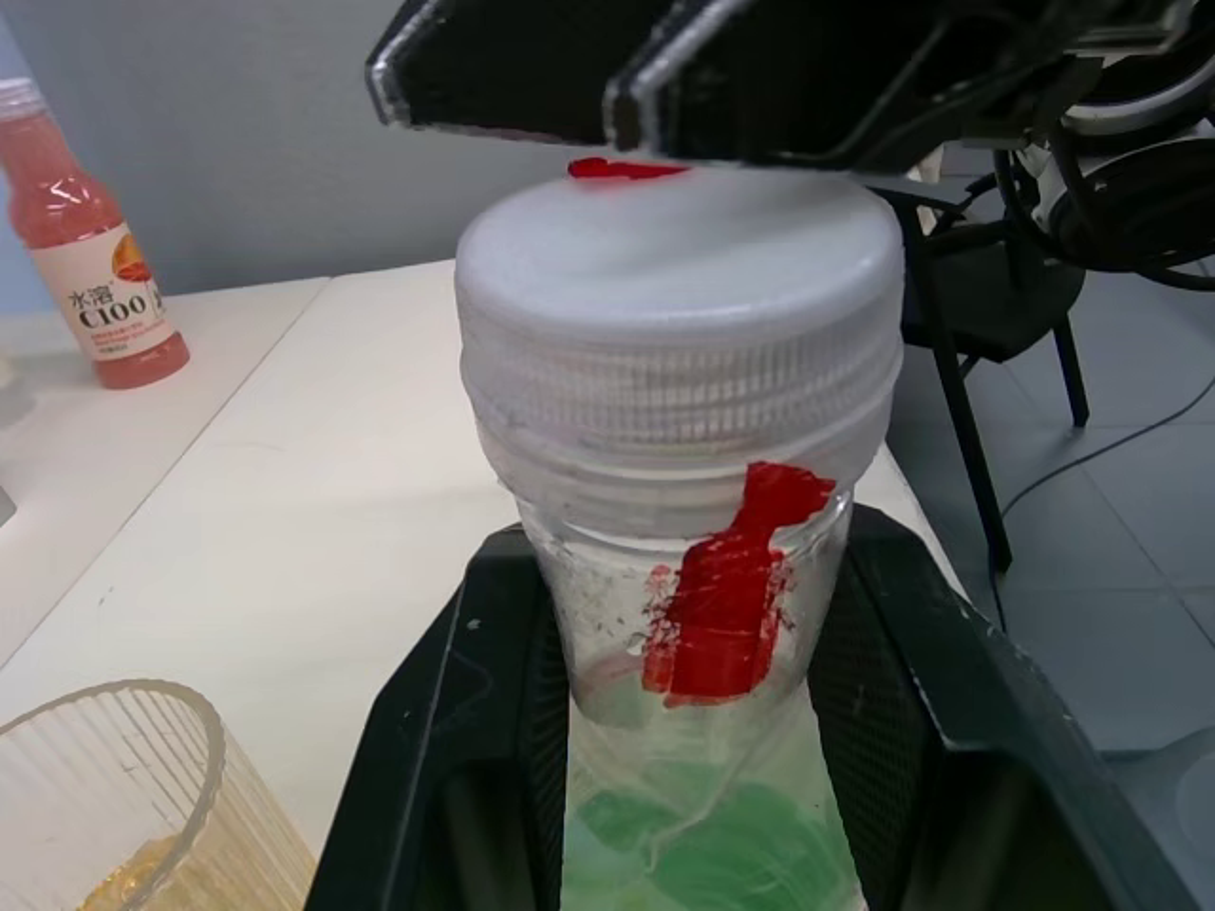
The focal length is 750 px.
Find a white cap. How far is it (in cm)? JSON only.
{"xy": [676, 331], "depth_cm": 5.2}
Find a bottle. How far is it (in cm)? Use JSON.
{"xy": [65, 217], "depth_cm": 47.4}
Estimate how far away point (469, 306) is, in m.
0.060
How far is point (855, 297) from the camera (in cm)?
5.5
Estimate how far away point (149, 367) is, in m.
0.517
